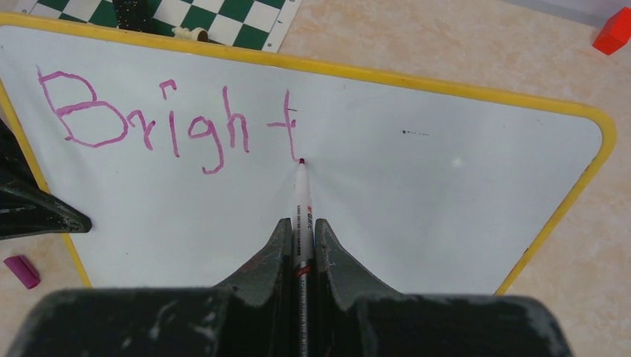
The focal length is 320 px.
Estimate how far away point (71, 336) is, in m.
0.030
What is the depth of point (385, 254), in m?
0.235
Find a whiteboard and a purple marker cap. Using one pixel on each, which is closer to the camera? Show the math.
Whiteboard: at (446, 171), depth ≈ 19.2 cm
Purple marker cap: at (18, 263), depth ≈ 34.5 cm
Comparison: 19.2 < 34.5
Answer: whiteboard
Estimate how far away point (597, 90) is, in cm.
40.8
